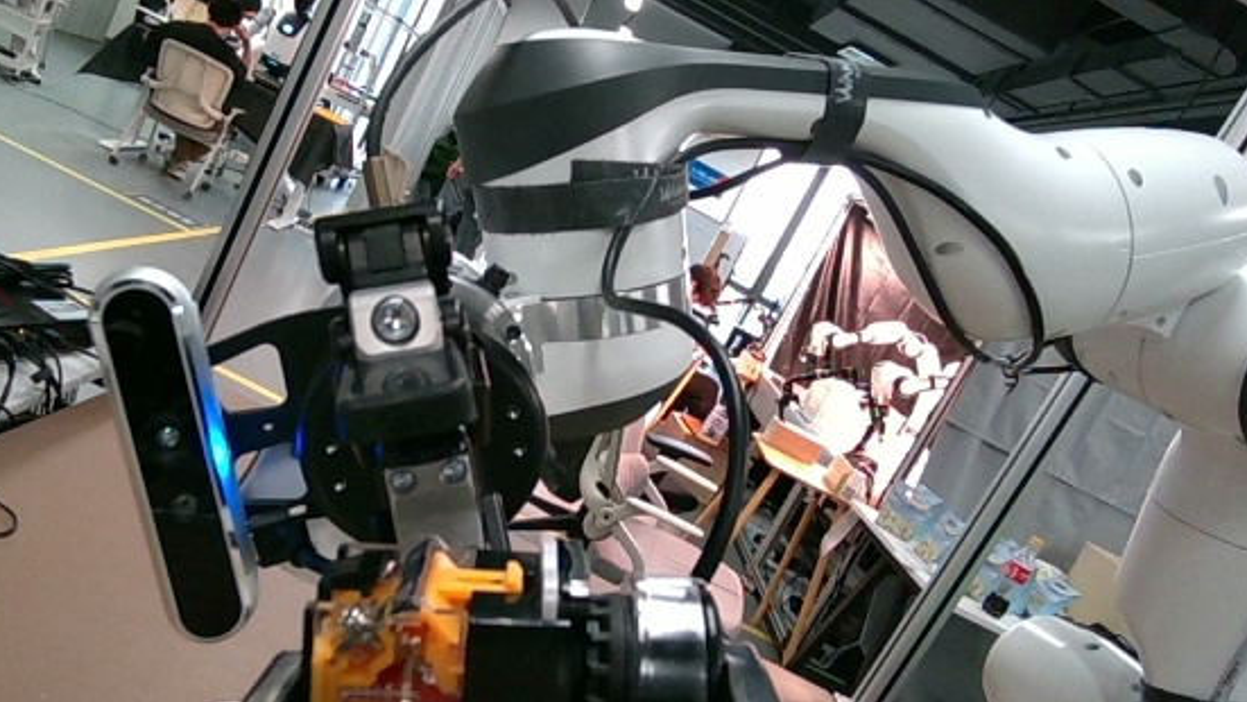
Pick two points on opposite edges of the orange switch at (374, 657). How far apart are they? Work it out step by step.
True size ≈ 2.5 cm
Endpoints: (316, 637), (463, 690)
Size in the image = √((463 − 316)² + (690 − 637)²) = 156 px
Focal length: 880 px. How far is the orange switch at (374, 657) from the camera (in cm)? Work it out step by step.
Depth = focal length × true size / size in the image = 880 × 2.5 / 156 = 14.1 cm
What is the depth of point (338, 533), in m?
0.258
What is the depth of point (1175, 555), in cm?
53.4
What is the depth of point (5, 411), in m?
0.990
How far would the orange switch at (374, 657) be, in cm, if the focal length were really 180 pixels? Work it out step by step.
Depth = focal length × true size / size in the image = 180 × 2.5 / 156 = 2.9 cm
